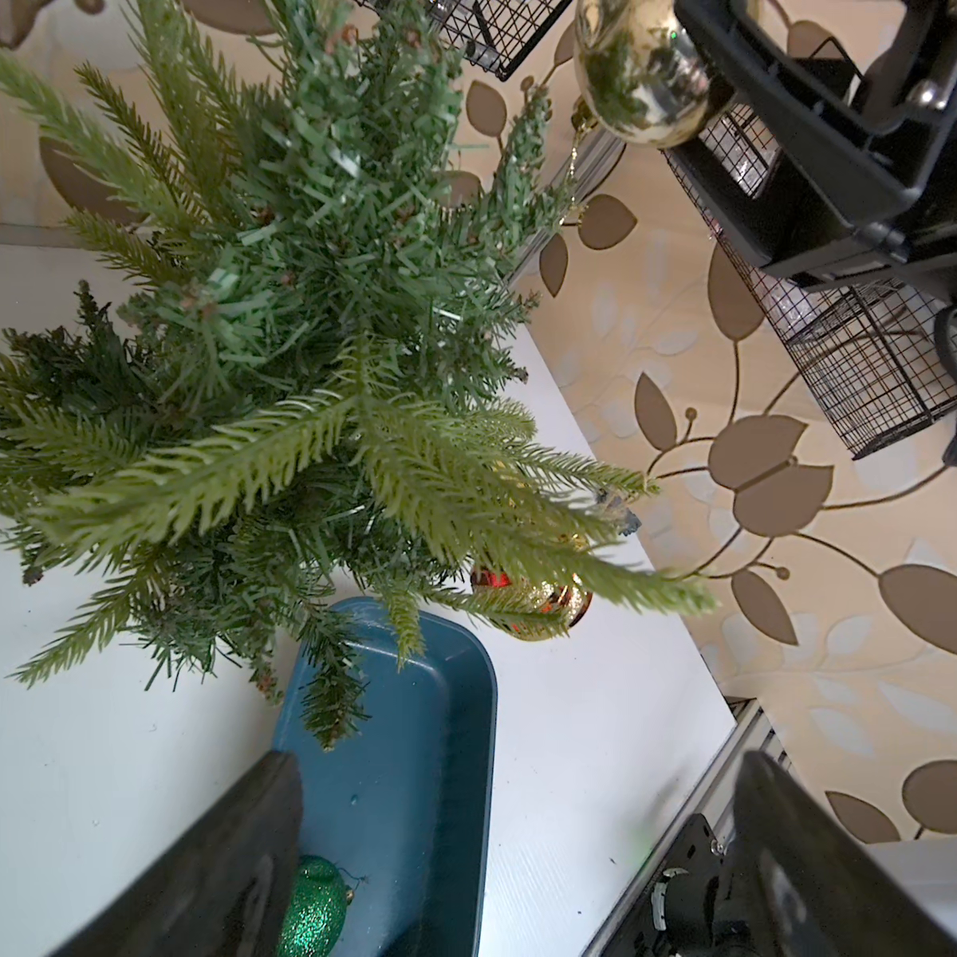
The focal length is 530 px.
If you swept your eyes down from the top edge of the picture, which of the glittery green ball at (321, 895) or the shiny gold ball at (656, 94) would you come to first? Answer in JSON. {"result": "the shiny gold ball"}
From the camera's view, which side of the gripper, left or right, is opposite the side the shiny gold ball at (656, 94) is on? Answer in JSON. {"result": "left"}
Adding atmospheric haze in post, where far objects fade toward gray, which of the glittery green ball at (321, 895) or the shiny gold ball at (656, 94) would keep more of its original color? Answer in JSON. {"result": "the shiny gold ball"}
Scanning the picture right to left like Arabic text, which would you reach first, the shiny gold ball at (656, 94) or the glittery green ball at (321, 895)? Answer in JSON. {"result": "the shiny gold ball"}
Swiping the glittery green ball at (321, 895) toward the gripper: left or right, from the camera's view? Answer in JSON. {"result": "right"}
